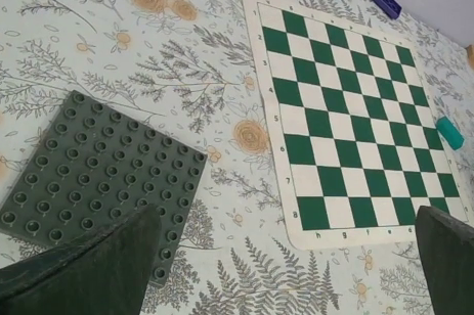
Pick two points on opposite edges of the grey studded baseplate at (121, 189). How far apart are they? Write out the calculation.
Real size ≈ 12.5 cm
Opposite edges: (31, 159), (188, 212)
Size in the image = sqrt((188 - 31)^2 + (212 - 159)^2) = 166 px
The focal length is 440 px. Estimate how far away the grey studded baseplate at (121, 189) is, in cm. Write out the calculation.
Distance from the camera = focal length * real size / size in the image = 440 * 12.5 / 166 = 33.1 cm
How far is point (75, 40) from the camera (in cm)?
39.2
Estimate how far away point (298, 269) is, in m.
0.428
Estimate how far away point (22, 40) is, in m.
0.364
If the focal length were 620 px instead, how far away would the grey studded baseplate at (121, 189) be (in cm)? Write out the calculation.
Distance from the camera = focal length * real size / size in the image = 620 * 12.5 / 166 = 46.7 cm
